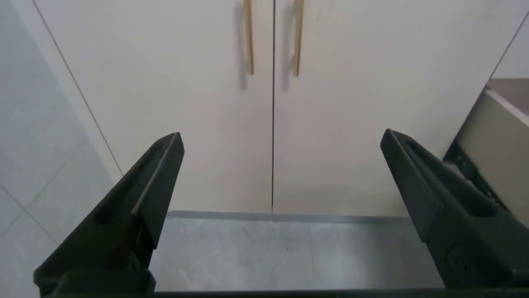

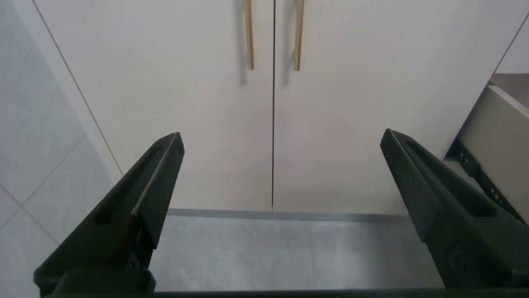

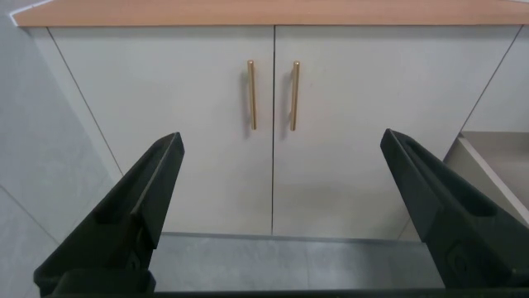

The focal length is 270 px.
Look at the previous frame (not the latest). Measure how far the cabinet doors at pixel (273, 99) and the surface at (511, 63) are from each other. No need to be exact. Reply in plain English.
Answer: Between the cabinet doors at pixel (273, 99) and the surface at (511, 63), the distance is 44cm.
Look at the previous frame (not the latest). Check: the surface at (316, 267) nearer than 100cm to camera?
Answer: yes
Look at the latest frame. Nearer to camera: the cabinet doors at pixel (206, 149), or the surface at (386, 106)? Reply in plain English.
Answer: Of the cabinet doors at pixel (206, 149) and the surface at (386, 106), the camera is closer to the surface at (386, 106).
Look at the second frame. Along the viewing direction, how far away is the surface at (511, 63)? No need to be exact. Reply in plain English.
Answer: The camera sees the surface at (511, 63) at a depth of 47cm.
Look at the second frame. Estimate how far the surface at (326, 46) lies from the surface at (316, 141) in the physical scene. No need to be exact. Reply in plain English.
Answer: Taking depth into account, the surface at (316, 141) and the surface at (326, 46) are 22cm apart.
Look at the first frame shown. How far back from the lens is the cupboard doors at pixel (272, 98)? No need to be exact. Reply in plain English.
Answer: From where the picture was taken, the cupboard doors at pixel (272, 98) are about 54cm away.
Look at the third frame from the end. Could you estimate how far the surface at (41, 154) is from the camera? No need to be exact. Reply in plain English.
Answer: Relative to the camera, the surface at (41, 154) sits at a depth of 50cm.
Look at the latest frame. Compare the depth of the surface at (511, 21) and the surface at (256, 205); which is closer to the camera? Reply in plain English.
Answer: Of the surface at (256, 205) and the surface at (511, 21), the one nearer the lens is the surface at (511, 21).
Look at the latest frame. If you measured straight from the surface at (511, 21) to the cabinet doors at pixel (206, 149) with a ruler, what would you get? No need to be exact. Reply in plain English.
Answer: The distance of the surface at (511, 21) from the cabinet doors at pixel (206, 149) is about 60cm.
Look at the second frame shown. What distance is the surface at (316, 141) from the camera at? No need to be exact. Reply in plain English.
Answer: The surface at (316, 141) sits 61cm from the camera.
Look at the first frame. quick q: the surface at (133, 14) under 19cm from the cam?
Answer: no
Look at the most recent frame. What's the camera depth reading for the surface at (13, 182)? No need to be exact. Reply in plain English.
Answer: Measured from the camera, the surface at (13, 182) is 46cm away.
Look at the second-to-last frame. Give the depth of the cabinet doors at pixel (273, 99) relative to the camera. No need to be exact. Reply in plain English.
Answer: The picture puts the cabinet doors at pixel (273, 99) at a depth of 54cm.
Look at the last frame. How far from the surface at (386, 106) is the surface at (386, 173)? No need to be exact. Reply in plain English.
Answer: As the crow flies, the surface at (386, 173) to the surface at (386, 106) is 20cm.
